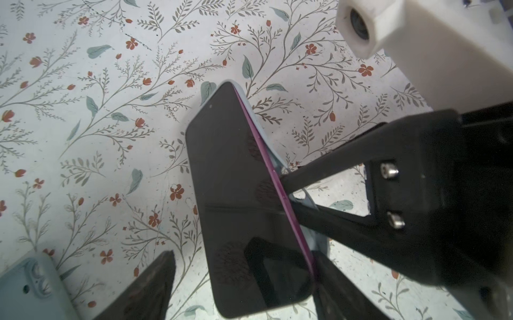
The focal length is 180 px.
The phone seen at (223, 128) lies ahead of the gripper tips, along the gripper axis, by 2.9 in.
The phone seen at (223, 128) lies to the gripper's left.
